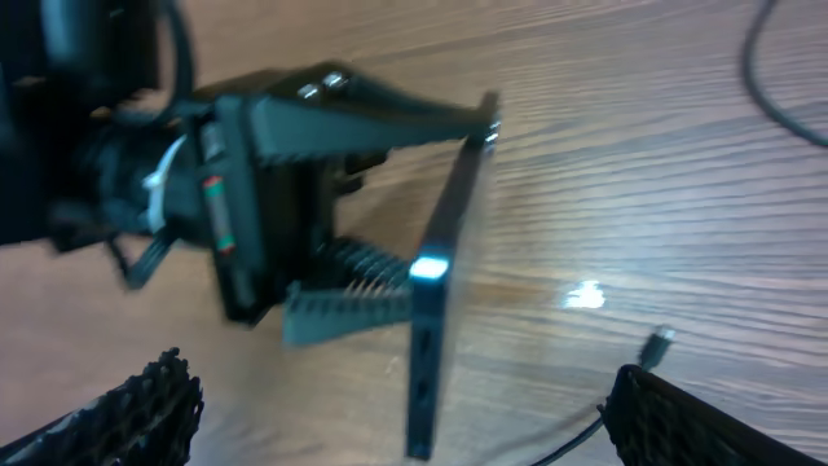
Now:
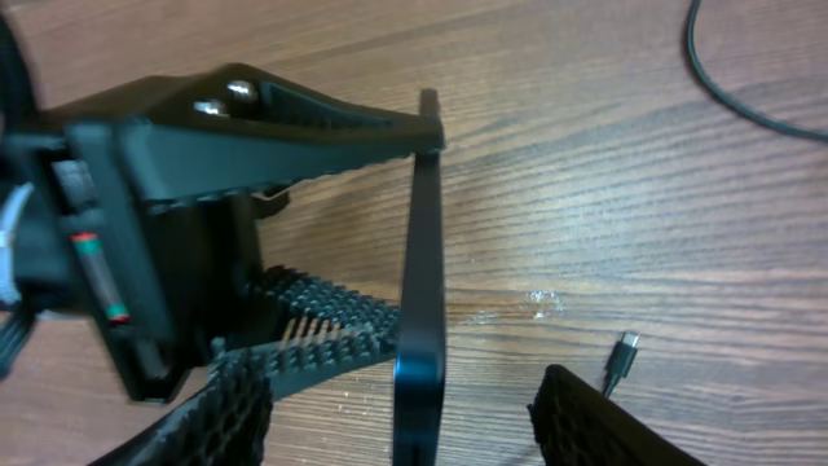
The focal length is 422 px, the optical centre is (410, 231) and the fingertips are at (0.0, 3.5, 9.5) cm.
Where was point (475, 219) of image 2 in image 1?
[527, 212]
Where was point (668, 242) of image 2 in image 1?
[710, 246]
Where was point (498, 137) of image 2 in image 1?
[556, 139]
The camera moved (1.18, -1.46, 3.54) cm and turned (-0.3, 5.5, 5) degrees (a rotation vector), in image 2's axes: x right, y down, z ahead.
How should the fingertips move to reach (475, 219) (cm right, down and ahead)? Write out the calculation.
Same point in image 1: (527, 212)
Lens distortion: small
Without the rotation = (527, 212) rotated by (0.3, -5.5, -5) degrees = (482, 202)
Disparity in y = 202 - 219 = -17 px
Pixels from centre = 202 - 231 = -29 px
Depth = (focal length * move down - pixels from centre * move ahead) / disparity = (422 * (-1.46) - (-29) * 3.54) / (-17) = (-616.12 - (-102.66)) / (-17) = -513.46 / (-17) = 30.2 cm
Right of the camera = (x - centre x) * depth / focal length = (475 - 410) * 30.2 / 422 = 4.7 cm
Down from the camera = (y - centre y) * depth / focal length = (219 - 231) * 30.2 / 422 = -0.9 cm
From the fingertips = (right, down, depth) - fingertips = (4.7, -0.9, 30.2) - (0.0, 3.5, 9.5) = (4.7, -4.4, 20.7) cm
If I closed now, would that point be between the fingertips? no
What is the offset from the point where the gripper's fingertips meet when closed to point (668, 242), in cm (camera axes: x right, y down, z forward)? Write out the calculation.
Same point in image 1: (710, 246)
Lens distortion: small
Without the rotation = (710, 246) rotated by (0.3, -5.5, -5) degrees = (653, 220)
Disparity in y = 220 - 242 = -22 px
Pixels from centre = 220 - 231 = -11 px
Depth = (focal length * move down - pixels from centre * move ahead) / disparity = (422 * (-1.46) - (-11) * 3.54) / (-22) = (-616.12 - (-38.94)) / (-22) = -577.18 / (-22) = 26.2 cm
Right of the camera: about 16.2 cm
Down from the camera: about 0.7 cm
From the fingertips = (right, down, depth) - fingertips = (16.2, 0.7, 26.2) - (0.0, 3.5, 9.5) = (16.2, -2.8, 16.7) cm
If I closed now, would that point be between the fingertips? no
